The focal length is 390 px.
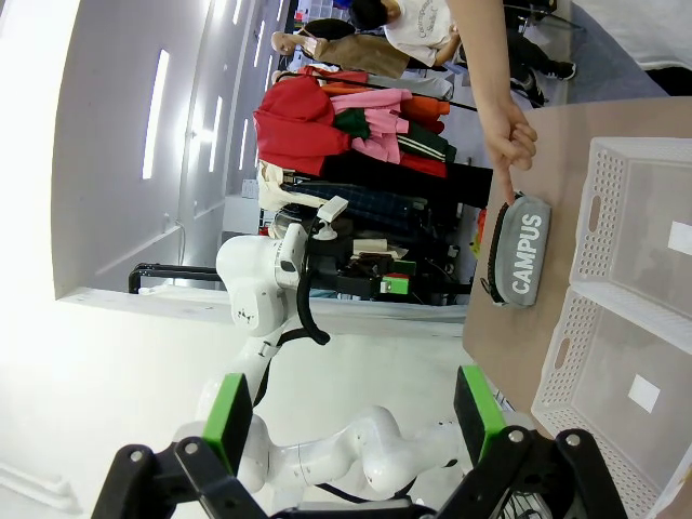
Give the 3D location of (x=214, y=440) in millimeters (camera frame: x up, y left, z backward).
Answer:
(-51, 40, -104)

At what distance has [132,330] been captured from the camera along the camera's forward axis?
1.717m

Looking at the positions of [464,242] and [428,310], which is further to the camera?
[464,242]

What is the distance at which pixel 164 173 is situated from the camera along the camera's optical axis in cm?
300.0

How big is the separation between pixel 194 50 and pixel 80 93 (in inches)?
70.70

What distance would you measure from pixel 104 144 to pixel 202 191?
2074 mm

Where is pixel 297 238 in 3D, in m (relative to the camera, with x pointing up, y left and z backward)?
(0.044, 0.081, -0.596)

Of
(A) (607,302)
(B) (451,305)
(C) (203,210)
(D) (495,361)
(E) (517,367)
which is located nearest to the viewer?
(A) (607,302)

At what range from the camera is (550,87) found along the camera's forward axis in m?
1.587

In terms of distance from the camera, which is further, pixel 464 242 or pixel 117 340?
pixel 464 242

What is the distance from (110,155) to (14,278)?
3.207 feet

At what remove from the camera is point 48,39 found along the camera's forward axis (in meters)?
1.310

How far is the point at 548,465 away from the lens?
8.9cm

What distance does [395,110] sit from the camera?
66.40 inches

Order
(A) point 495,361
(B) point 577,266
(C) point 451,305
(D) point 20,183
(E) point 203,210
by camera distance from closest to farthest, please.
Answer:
(B) point 577,266 → (A) point 495,361 → (D) point 20,183 → (C) point 451,305 → (E) point 203,210

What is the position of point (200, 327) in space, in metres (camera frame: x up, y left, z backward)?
(-0.285, 0.713, -1.756)

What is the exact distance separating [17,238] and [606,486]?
229.8 centimetres

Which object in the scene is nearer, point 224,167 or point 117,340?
point 117,340

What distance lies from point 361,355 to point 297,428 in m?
0.535

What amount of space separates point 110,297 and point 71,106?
41.48 inches

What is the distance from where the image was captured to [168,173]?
10.022ft

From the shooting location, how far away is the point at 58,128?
1485 mm

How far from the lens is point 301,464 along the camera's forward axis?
0.846 m
